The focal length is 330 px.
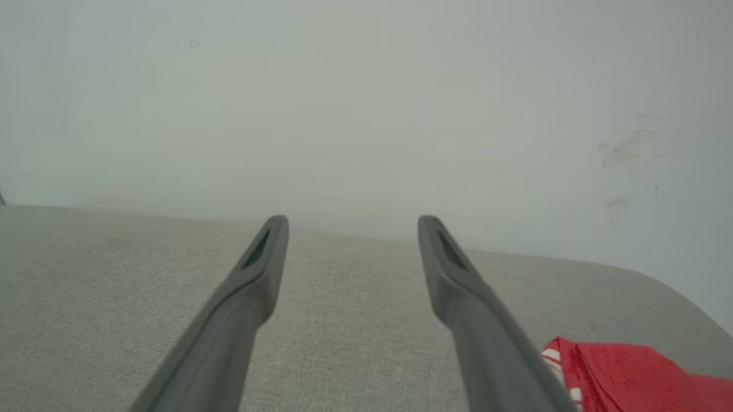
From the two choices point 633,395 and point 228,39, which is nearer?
point 633,395

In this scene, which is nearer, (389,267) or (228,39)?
(389,267)

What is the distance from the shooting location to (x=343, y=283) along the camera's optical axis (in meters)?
0.347

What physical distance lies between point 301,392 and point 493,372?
0.207 meters

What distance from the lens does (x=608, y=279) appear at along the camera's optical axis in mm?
407

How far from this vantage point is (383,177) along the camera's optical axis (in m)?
0.608

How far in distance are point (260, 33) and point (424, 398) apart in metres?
0.573

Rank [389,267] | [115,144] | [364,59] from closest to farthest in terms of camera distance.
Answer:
[389,267] < [364,59] < [115,144]

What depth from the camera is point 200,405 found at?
5.6 centimetres

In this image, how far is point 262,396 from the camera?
225 mm

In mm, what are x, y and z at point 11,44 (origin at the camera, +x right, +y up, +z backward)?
(-742, 339, -605)

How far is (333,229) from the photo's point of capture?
662mm

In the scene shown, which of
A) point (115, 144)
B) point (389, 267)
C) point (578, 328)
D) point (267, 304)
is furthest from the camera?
point (115, 144)

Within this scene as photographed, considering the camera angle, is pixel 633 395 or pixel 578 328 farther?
pixel 578 328

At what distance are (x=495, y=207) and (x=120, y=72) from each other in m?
0.759

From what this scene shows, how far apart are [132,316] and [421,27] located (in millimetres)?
531

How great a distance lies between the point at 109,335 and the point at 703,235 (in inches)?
34.05

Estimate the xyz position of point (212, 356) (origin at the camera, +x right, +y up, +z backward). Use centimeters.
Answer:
(-3.1, -3.0, -6.3)

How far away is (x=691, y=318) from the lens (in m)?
0.351

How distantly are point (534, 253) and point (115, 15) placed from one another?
89.3 cm

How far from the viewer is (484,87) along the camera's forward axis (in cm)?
52.9

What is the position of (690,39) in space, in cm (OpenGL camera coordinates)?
(46.0, 23.7, -46.2)

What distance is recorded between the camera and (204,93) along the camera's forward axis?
23.35 inches
